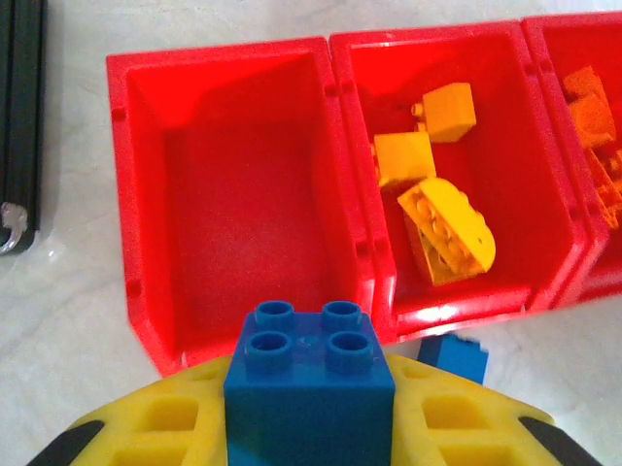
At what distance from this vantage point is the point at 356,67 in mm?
232

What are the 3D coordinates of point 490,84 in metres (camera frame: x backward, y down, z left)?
(-0.249, -0.099, -0.122)

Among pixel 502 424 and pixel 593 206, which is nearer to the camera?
pixel 502 424

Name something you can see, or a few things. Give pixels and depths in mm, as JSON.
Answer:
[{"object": "orange bricks", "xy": [595, 107], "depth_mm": 267}, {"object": "yellow bricks", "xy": [442, 228], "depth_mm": 237}, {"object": "red bins", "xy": [146, 204], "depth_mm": 203}]

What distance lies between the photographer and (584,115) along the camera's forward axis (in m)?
0.26

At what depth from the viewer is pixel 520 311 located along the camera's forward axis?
0.24 m

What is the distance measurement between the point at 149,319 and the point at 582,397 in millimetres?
298

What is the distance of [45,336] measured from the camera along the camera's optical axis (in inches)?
9.57

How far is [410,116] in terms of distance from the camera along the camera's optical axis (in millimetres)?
292

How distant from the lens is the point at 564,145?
21.5cm

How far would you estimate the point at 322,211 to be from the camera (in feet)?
0.83

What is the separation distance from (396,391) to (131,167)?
0.17 m

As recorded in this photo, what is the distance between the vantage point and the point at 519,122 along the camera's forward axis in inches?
9.12

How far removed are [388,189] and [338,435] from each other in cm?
21.8

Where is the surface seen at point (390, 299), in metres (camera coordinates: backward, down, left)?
(-0.204, 0.035, -0.045)

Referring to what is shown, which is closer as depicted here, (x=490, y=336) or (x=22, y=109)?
(x=22, y=109)

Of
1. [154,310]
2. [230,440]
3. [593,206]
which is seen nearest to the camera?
[230,440]
